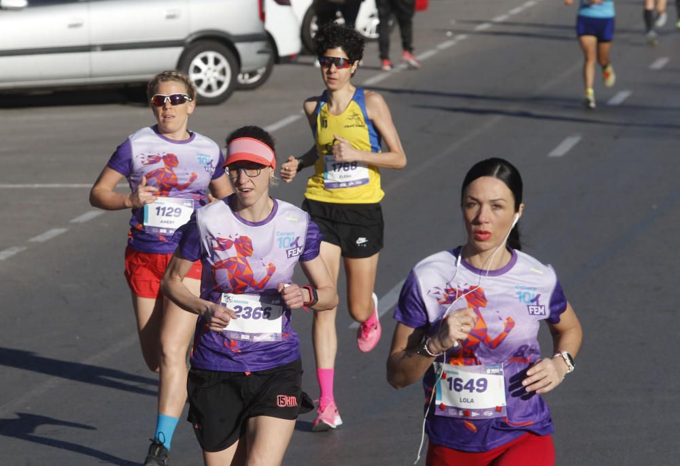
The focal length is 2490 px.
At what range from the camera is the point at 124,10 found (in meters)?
33.0

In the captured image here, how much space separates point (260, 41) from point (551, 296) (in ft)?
86.9

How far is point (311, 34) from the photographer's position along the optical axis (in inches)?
1767

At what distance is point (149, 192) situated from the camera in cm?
1253

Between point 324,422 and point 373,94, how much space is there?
6.95ft

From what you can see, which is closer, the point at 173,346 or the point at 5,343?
the point at 173,346

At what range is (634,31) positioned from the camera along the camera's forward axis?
175 ft

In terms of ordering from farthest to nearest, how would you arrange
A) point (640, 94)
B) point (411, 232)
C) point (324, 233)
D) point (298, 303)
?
1. point (640, 94)
2. point (411, 232)
3. point (324, 233)
4. point (298, 303)

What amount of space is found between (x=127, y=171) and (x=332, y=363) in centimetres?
168

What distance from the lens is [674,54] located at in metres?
46.6

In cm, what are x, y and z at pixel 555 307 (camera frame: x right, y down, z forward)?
(77, 26, 884)

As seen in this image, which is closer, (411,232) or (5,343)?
(5,343)

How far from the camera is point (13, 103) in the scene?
1412 inches

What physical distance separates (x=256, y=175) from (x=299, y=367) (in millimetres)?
944

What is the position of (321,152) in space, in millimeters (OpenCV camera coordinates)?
(-112, -483, 14844)

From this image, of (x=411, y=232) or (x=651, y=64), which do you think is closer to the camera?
(x=411, y=232)

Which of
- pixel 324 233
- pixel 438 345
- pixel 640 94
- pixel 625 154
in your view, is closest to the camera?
pixel 438 345

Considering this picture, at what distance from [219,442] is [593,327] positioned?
7667 millimetres

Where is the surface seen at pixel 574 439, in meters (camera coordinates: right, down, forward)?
(1.27, 1.12, 13.52)

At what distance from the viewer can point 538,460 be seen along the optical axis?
867cm

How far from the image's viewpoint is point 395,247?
21641 millimetres

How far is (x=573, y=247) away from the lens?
21531mm

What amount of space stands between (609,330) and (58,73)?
54.4 ft
